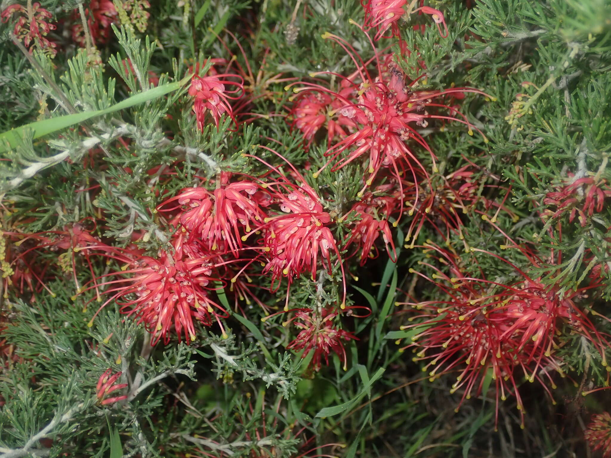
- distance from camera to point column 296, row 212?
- around 25.4 cm
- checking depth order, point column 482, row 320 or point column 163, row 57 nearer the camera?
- point column 482, row 320
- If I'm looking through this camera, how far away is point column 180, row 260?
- around 25.6 cm
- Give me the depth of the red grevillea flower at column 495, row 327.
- around 28.2 cm
